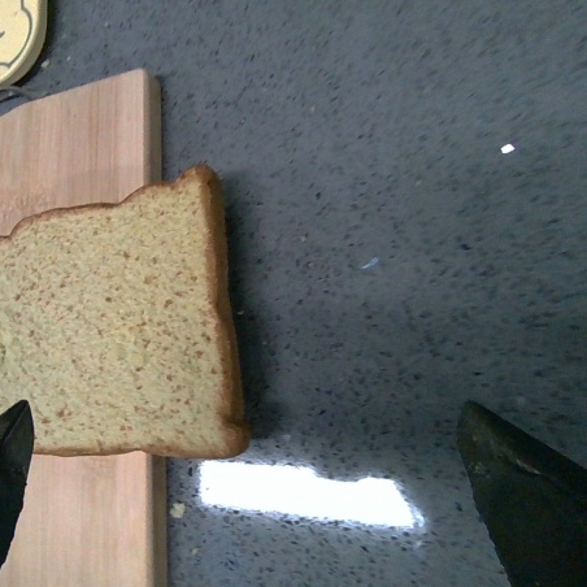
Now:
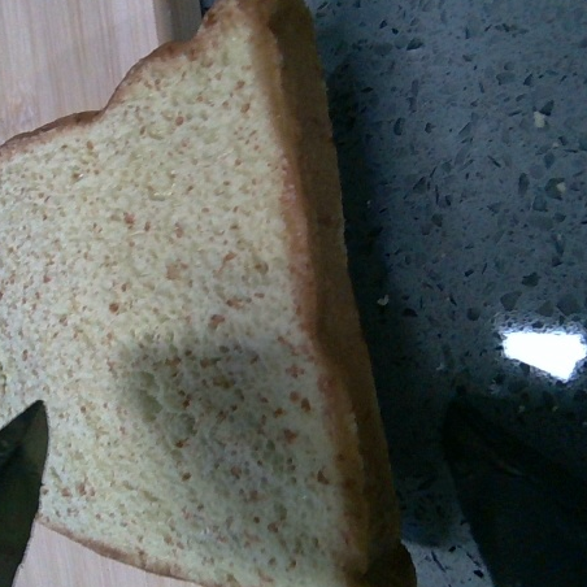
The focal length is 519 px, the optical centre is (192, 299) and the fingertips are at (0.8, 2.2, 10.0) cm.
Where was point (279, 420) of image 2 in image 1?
[195, 347]
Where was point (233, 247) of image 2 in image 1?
[181, 268]
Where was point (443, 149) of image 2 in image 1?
[269, 247]
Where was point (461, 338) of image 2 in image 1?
[273, 329]
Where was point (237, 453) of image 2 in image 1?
[171, 367]
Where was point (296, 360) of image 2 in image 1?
[205, 318]
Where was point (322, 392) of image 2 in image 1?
[216, 331]
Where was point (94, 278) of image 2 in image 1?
[98, 284]
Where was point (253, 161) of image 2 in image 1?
[195, 233]
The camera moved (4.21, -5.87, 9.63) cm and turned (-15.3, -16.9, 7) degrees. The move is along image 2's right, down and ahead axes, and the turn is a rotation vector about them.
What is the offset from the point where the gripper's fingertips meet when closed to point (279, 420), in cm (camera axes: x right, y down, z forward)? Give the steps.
Match in image 1: (195, 347)
Lens distortion: small
Without the rotation = (195, 347) rotated by (15.3, 16.9, -7) degrees = (352, 195)
Parallax in y = 195 − 420 = -225 px
Pixels from centre = 195 − 299 = -104 px
Depth = (focal length × move down − pixels from centre × move ahead) ÷ parallax = (519 × (-5.87) − (-104) × 9.63) ÷ (-225) = (-3046.53 − (-1001.52)) ÷ (-225) = -2045.01 ÷ (-225) = 9.1 cm
Right of the camera = (x − centre x) × depth ÷ focal length = (279 − 192) × 9.1 ÷ 519 = 1.5 cm
Down from the camera = (y − centre y) × depth ÷ focal length = (420 − 299) × 9.1 ÷ 519 = 2.1 cm
From the fingertips = (right, down, depth) − fingertips = (1.5, 2.1, 9.1) − (0.8, 2.2, 10.0) = (0.7, -0.1, -0.9) cm
Would closing now pinch that exact spot? yes
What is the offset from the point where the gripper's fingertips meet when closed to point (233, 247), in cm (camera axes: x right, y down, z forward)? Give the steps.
Match in image 1: (181, 268)
Lens distortion: small
Without the rotation = (181, 268) rotated by (15.3, 16.9, -7) degrees = (329, 110)
Parallax in y = 110 − 247 = -137 px
Pixels from centre = 110 − 299 = -189 px
Depth = (focal length × move down − pixels from centre × move ahead) ÷ parallax = (519 × (-5.87) − (-189) × 9.63) ÷ (-137) = (-3046.53 − (-1820.07)) ÷ (-137) = -1226.46 ÷ (-137) = 9.0 cm
Right of the camera = (x − centre x) × depth ÷ focal length = (233 − 192) × 9.0 ÷ 519 = 0.7 cm
Down from the camera = (y − centre y) × depth ÷ focal length = (247 − 299) × 9.0 ÷ 519 = -0.9 cm
From the fingertips = (right, down, depth) − fingertips = (0.7, -0.9, 9.0) − (0.8, 2.2, 10.0) = (-0.1, -3.1, -1.0) cm
Would closing now pinch that exact spot? no
